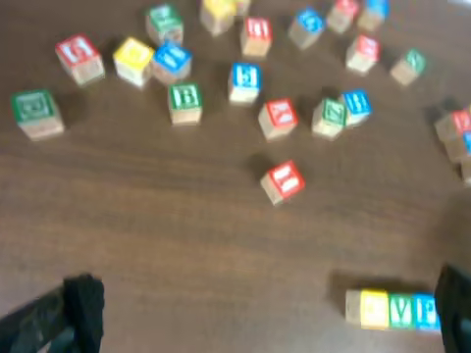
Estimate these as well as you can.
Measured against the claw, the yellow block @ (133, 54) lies left.
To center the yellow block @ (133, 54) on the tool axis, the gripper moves 12.8 centimeters to the left and 4.2 centimeters up.
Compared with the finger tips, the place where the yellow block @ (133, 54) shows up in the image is higher.
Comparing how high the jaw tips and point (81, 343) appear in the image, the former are higher.
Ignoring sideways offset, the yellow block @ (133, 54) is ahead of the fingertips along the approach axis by 27.6 centimeters.
